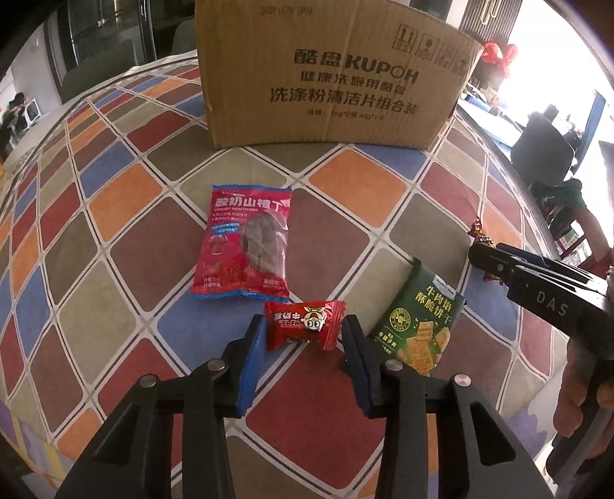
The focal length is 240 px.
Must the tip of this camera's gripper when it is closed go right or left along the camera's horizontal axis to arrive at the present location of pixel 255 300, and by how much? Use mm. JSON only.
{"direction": "left", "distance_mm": 28}

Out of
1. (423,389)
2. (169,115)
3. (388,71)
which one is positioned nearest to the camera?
(423,389)

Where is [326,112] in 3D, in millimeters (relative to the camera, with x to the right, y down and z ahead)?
(19, -125, 169)

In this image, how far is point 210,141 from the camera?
194 mm

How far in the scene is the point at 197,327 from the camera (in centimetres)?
12.3

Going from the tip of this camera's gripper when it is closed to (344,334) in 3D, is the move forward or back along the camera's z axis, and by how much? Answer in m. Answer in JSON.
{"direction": "back", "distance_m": 0.022}

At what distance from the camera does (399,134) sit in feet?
0.66

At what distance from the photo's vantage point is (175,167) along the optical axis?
0.578 ft

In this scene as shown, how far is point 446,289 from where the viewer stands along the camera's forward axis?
0.14 metres

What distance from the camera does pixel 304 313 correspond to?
117 mm

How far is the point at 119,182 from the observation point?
0.543ft

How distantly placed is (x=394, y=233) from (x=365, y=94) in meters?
0.12

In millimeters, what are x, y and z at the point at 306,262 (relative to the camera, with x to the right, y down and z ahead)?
(1, 1, 148)

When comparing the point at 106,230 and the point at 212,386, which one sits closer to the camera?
the point at 212,386

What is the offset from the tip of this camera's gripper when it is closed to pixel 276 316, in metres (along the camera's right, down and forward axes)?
(-0.014, -0.007, -0.014)

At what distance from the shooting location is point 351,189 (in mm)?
180

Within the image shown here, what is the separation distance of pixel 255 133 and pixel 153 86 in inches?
12.75

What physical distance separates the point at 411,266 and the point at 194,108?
29.7cm

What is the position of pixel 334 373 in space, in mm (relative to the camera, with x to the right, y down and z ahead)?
(17, 61, 119)

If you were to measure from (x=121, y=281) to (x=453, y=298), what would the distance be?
226 mm

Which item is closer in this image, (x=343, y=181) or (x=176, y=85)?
(x=343, y=181)

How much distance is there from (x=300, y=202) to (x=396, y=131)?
129mm

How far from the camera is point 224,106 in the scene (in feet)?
0.48

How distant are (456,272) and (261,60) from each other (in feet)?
0.70

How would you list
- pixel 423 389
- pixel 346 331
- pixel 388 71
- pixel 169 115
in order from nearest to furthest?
1. pixel 423 389
2. pixel 346 331
3. pixel 388 71
4. pixel 169 115

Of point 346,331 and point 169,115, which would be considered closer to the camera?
point 346,331

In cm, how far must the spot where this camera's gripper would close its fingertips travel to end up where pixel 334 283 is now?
3.2
